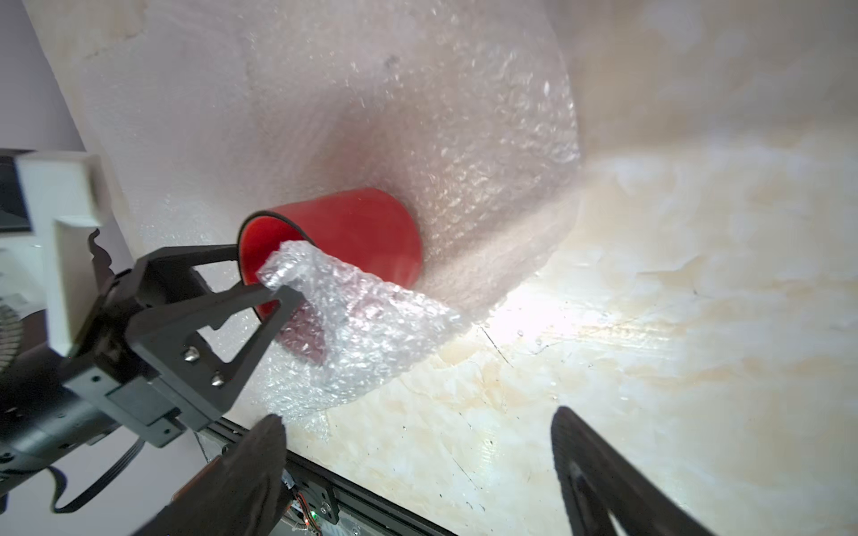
Q: In the image from the wrist camera, what shift lines the gripper up on the mug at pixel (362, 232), in metres? Answer in JSON. Count left and down as positive.
A: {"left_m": 0.035, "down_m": -0.022}
Q: What's the approach-axis offset to the mug from the fingertips, in metres? Answer in JSON.
A: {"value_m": 0.102}
